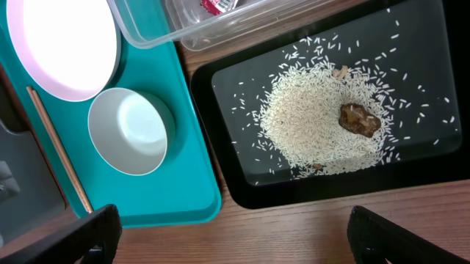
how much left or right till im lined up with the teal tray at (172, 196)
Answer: Left 3.9 inches
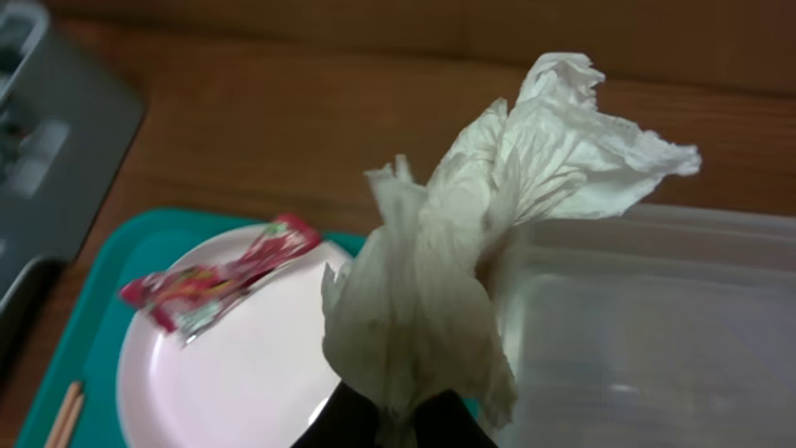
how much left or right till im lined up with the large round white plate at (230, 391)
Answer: Left 4.6 inches
